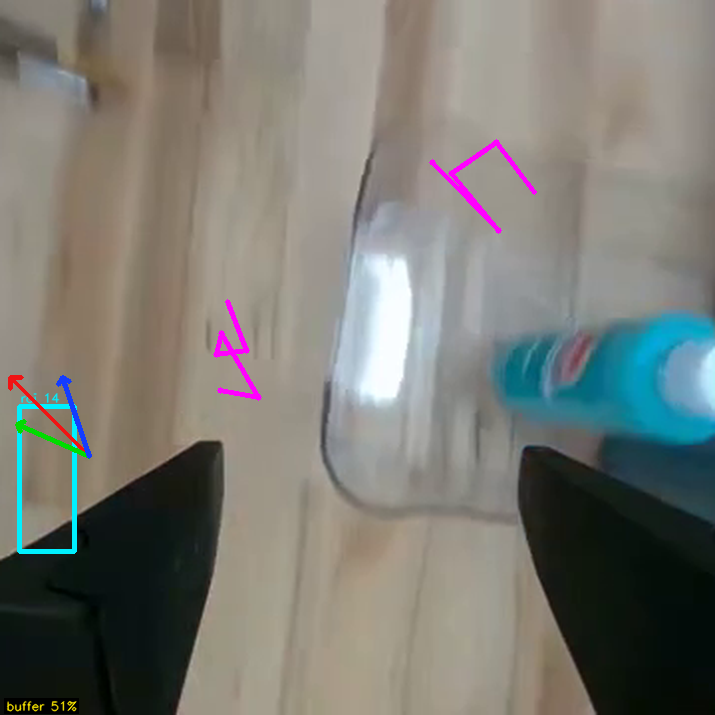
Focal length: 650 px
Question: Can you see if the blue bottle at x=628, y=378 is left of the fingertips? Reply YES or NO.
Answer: NO

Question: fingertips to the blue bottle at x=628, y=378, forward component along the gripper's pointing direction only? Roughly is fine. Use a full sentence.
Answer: Only counting the approach direction, the blue bottle at x=628, y=378 is forward of the fingertip plane by 13 cm.

